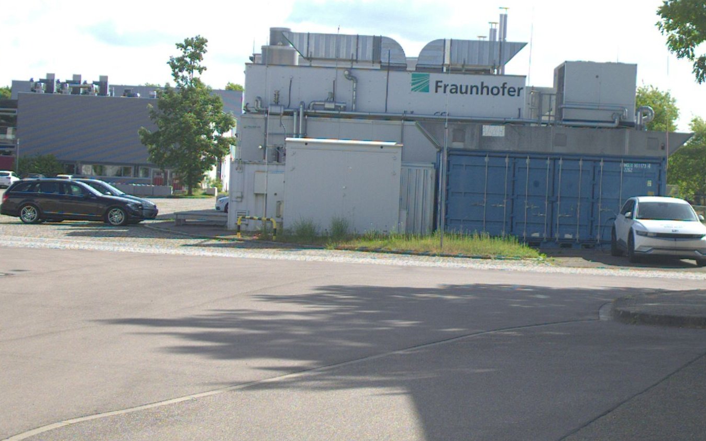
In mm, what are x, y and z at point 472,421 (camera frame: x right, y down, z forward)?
(794, 1322, 11902)

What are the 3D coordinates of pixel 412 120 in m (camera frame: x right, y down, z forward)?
(1.80, -2.99, 54.29)

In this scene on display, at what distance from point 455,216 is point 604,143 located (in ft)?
14.6

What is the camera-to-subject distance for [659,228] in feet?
141

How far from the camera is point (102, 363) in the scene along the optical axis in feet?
48.9

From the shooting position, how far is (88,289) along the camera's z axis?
22706 mm

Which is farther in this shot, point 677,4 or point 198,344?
point 677,4

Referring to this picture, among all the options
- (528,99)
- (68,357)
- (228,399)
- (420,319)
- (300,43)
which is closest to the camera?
(228,399)

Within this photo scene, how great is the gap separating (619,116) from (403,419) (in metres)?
43.1

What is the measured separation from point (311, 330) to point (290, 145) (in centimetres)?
3562

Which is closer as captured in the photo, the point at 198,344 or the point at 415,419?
the point at 415,419

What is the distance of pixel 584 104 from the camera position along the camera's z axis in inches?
2121

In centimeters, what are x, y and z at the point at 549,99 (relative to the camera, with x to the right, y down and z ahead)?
(639, -393, 5842)

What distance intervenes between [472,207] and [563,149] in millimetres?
2876

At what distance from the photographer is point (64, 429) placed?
11.4m

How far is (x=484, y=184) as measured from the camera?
4841 cm

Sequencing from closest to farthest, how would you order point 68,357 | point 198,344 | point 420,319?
point 68,357 → point 198,344 → point 420,319

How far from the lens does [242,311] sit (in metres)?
20.5

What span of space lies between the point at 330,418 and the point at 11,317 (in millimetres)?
7280

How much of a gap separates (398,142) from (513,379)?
109 feet

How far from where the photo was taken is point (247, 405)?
12773 millimetres

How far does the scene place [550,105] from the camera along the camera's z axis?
178ft

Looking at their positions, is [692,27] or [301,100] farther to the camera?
[301,100]
